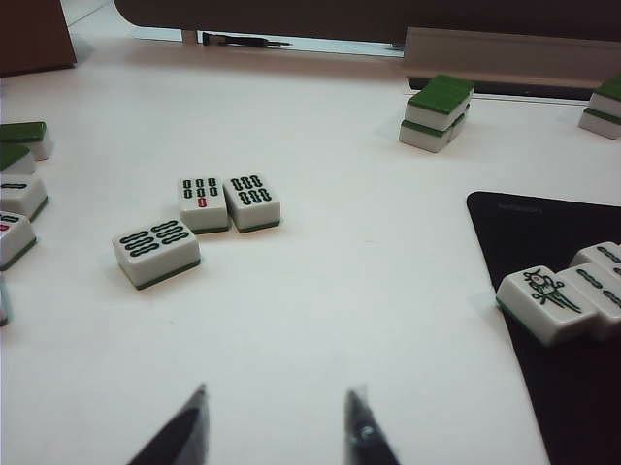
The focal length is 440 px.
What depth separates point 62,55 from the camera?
22.93 inches

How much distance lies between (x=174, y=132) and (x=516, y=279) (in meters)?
0.36

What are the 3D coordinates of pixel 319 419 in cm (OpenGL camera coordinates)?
(0.0, -9.2, -21.9)

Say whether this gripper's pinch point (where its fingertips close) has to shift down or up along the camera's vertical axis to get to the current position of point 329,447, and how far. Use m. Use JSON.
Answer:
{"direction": "down", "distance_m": 0.063}

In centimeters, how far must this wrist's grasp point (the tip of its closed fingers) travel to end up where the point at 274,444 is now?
12.9

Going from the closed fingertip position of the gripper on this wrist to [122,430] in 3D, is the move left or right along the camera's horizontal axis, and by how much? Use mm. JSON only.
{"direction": "left", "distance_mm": 84}

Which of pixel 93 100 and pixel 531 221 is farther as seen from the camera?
pixel 93 100

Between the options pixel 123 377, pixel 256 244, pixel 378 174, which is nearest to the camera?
pixel 123 377

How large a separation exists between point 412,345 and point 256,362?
91 millimetres

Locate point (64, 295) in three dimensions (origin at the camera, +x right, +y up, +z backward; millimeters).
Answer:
(-159, -39, -278)

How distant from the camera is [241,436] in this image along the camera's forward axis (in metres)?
0.21

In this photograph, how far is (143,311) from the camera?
27.0 centimetres

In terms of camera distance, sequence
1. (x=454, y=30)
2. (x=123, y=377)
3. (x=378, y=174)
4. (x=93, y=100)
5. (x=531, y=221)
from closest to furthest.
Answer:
(x=123, y=377) < (x=531, y=221) < (x=378, y=174) < (x=93, y=100) < (x=454, y=30)

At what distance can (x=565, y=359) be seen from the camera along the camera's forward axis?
254mm

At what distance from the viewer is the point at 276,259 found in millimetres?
315

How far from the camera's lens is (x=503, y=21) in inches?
25.30

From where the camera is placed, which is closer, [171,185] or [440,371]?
[440,371]

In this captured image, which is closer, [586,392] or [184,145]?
[586,392]

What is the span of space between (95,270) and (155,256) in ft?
0.17

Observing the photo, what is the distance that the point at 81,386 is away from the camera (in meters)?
0.23

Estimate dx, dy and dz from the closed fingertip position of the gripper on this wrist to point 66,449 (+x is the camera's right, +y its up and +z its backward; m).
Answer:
(-0.106, -0.061, -0.106)

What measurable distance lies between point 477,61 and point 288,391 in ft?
1.99

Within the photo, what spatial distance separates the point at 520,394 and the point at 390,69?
0.55 m

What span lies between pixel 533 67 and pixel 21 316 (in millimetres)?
702

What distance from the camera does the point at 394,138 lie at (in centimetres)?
48.3

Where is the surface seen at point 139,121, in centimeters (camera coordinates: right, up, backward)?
(-19.6, 12.3, -48.4)

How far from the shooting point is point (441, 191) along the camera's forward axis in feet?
1.31
